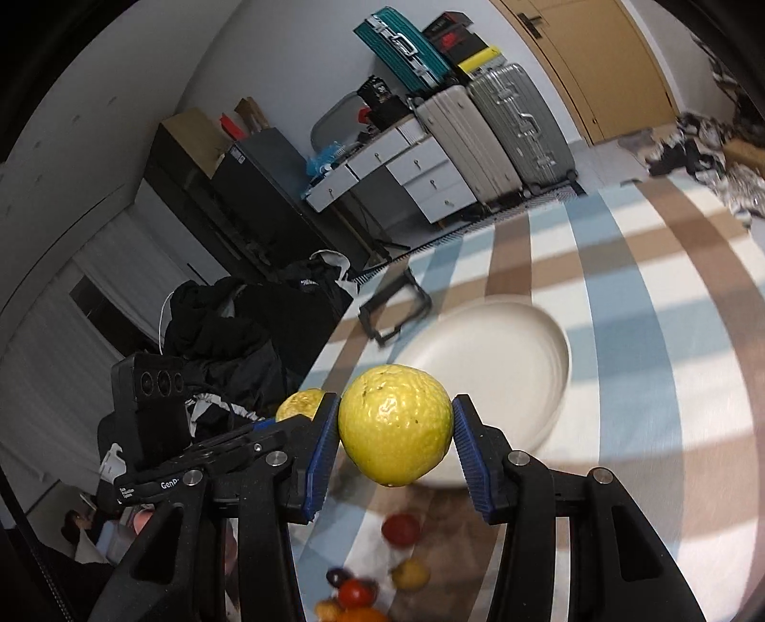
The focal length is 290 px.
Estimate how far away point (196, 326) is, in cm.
72.1
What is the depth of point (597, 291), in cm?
24.8
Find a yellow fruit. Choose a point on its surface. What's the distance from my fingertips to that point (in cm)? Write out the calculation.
Where the fingertips would meet: at (398, 411), depth: about 12.9 cm
Yellow fruit: at (396, 426), depth: about 10.0 cm
Ahead = object depth - fingertip depth = 10.0 - 12.9 = -2.9 cm
Right of the fingertips: about -0.1 cm
Down from the fingertips: about -0.3 cm
Distance = sqrt(ahead^2 + right^2 + down^2) = sqrt((-2.9)^2 + (-0.1)^2 + (-0.3)^2) = 2.9 cm
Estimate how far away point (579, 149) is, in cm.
150.3
